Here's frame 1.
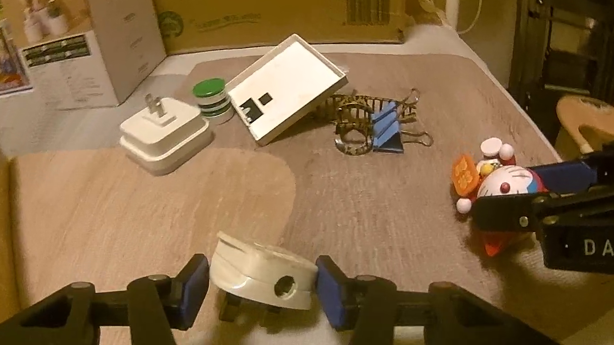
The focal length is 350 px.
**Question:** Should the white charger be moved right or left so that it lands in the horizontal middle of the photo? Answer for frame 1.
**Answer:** right

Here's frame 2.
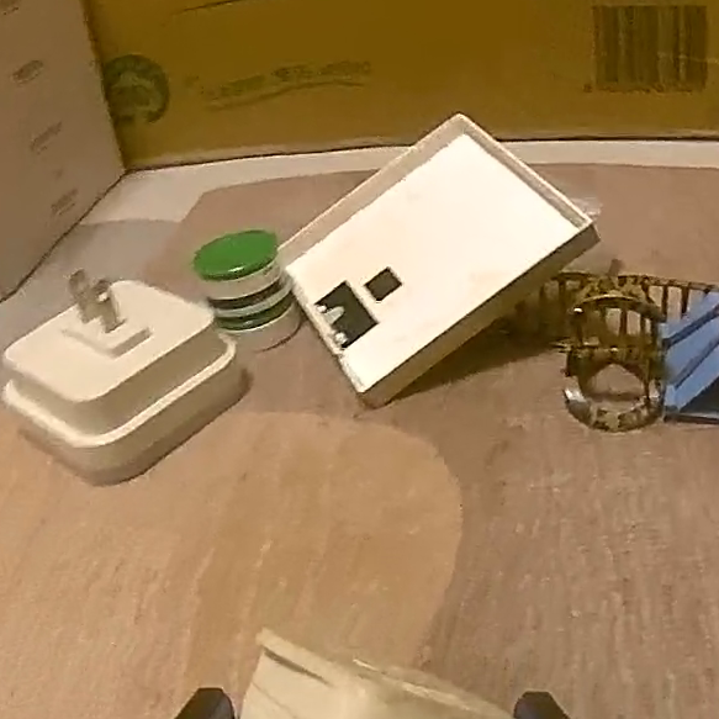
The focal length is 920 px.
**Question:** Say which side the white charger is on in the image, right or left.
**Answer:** left

